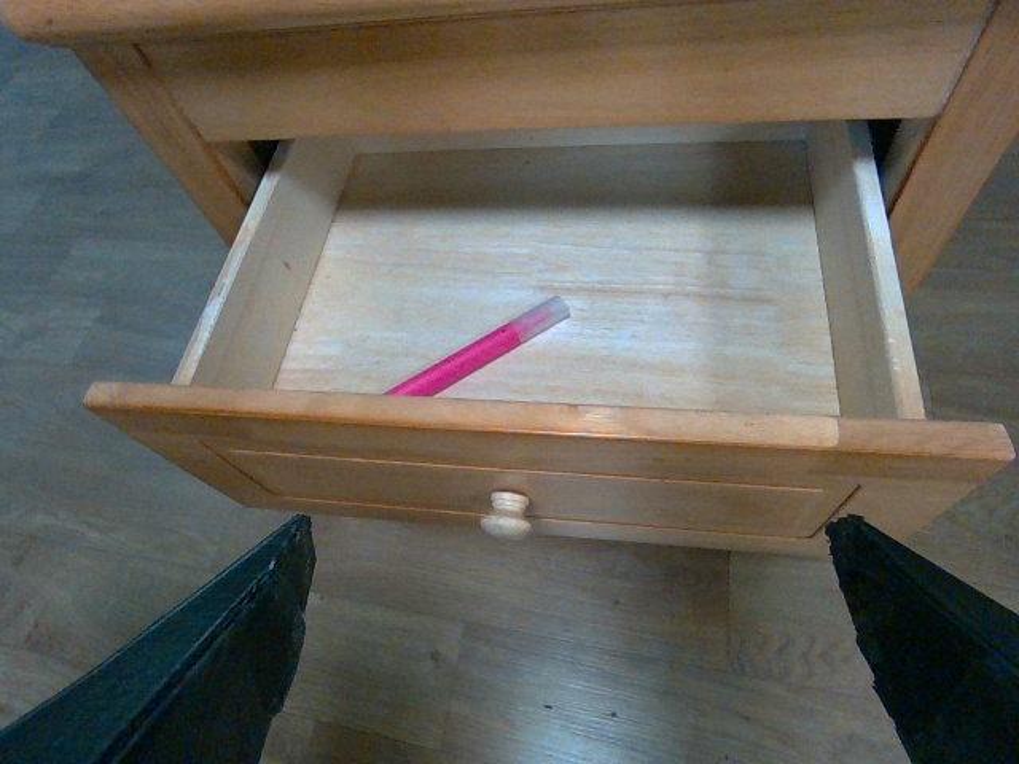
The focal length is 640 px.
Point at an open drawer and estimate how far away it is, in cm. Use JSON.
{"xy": [669, 495], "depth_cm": 27.7}
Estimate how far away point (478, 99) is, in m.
0.305
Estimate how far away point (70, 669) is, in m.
0.643
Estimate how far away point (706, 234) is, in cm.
40.4
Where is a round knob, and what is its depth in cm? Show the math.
Position in the image: (505, 511)
Endpoints: (506, 492), (506, 537)
Size in the image = 537 − 492 = 45 px
Actual size ≈ 2.0 cm
Depth = focal length × actual size / size in the image = 640 × 2.0 / 45 = 28.4 cm
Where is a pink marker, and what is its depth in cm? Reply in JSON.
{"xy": [473, 352], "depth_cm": 37.6}
